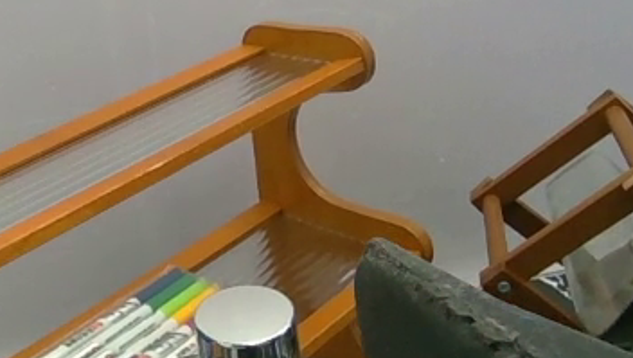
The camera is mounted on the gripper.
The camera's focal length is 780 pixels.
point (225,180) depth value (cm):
71.4
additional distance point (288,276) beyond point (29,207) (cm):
18.2
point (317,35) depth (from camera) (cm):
54.2
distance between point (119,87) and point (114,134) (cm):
20.1
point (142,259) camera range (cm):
72.0
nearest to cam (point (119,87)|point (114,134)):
point (114,134)
